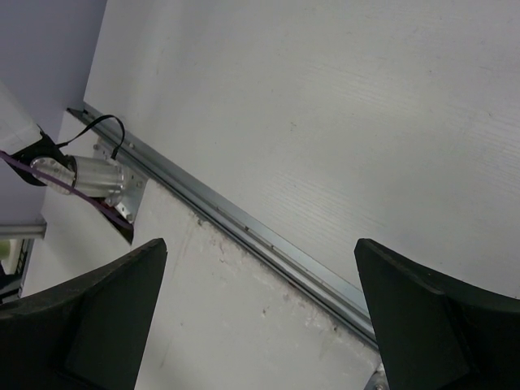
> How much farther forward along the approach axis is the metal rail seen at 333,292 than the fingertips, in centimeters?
6
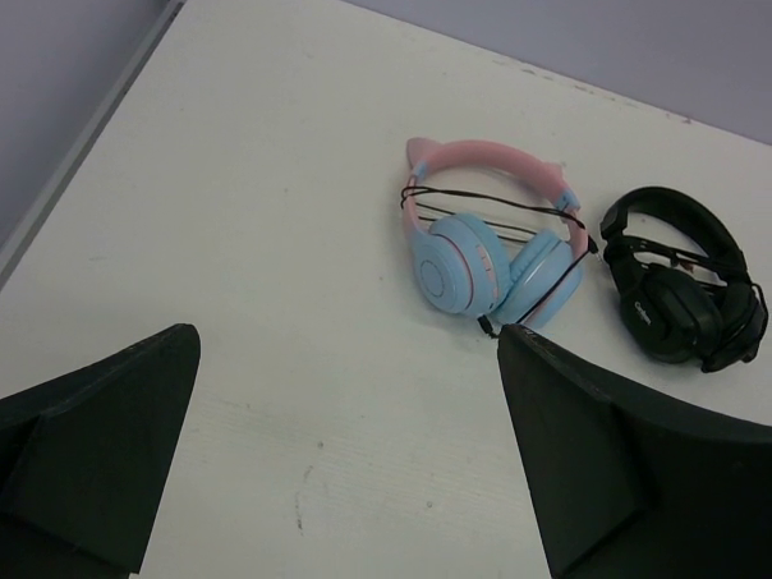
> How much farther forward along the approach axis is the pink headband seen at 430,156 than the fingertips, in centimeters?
32
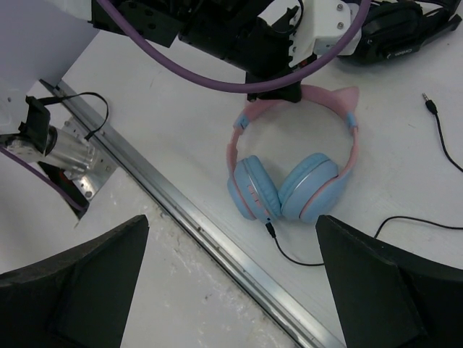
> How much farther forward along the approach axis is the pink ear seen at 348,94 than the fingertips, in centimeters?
28
